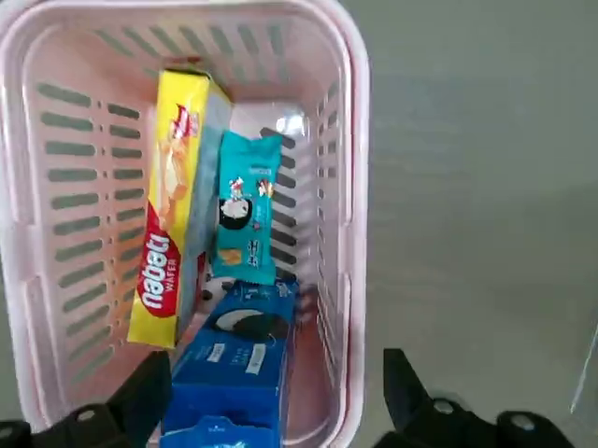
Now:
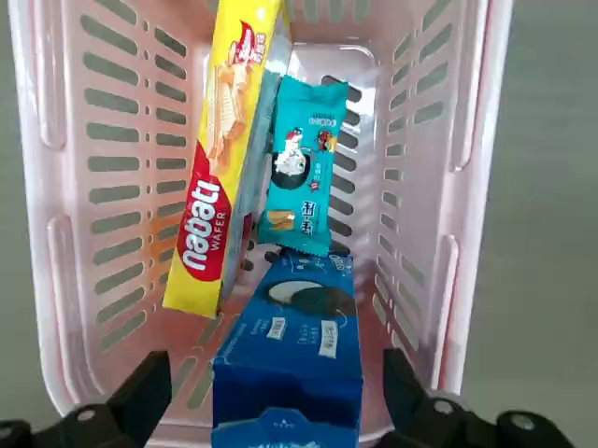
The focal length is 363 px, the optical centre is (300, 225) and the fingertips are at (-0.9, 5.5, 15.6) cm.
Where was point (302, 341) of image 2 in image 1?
[234, 362]
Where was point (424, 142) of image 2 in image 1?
[332, 194]
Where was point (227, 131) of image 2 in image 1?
[172, 193]
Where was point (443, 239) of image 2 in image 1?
[341, 275]
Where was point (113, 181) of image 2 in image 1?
[78, 240]
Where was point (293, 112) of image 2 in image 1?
[235, 163]
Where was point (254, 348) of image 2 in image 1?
[196, 370]
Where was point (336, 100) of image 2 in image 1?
[271, 151]
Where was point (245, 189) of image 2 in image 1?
[194, 236]
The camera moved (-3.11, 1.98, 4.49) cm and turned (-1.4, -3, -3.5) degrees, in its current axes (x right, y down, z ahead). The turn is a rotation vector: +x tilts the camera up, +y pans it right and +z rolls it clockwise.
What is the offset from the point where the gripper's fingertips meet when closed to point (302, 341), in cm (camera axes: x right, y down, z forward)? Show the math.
In image 1: (234, 362)
Lens distortion: small
Corrected for the turn = (234, 362) rotated by (1.4, 3, 3.5) degrees = (246, 347)
Disparity in x = 246 − 302 = -56 px
Pixels from centre = 246 − 300 = -54 px
Depth = (focal length × move right − pixels from centre × move ahead) / disparity = (363 × (-3.11) − (-54) × 4.49) / (-56) = (-1128.93 − (-242.46)) / (-56) = -886.47 / (-56) = 15.8 cm
Right of the camera = (x − centre x) × depth / focal length = (302 − 300) × 15.8 / 363 = 0.1 cm
Down from the camera = (y − centre y) × depth / focal length = (341 − 225) × 15.8 / 363 = 5.0 cm
From the fingertips = (right, down, depth) − fingertips = (0.1, 5.0, 15.8) − (-0.9, 5.5, 15.6) = (1.0, -0.5, 0.2) cm
Between the fingers? yes
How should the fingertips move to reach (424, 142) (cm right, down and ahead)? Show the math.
In image 1: (332, 194)
Lens distortion: small
Corrected for the turn = (332, 194) rotated by (1.4, 3, 3.5) degrees = (353, 187)
Disparity in x = 353 − 424 = -71 px
Pixels from centre = 353 − 300 = 53 px
Depth = (focal length × move right − pixels from centre × move ahead) / disparity = (363 × (-3.11) − 53 × 4.49) / (-71) = (-1128.93 − 237.97) / (-71) = -1366.9 / (-71) = 19.3 cm
Right of the camera = (x − centre x) × depth / focal length = (424 − 300) × 19.3 / 363 = 6.6 cm
Down from the camera = (y − centre y) × depth / focal length = (142 − 225) × 19.3 / 363 = -4.4 cm
From the fingertips = (right, down, depth) − fingertips = (6.6, -4.4, 19.3) − (-0.9, 5.5, 15.6) = (7.5, -9.9, 3.7) cm
Between the fingers? no
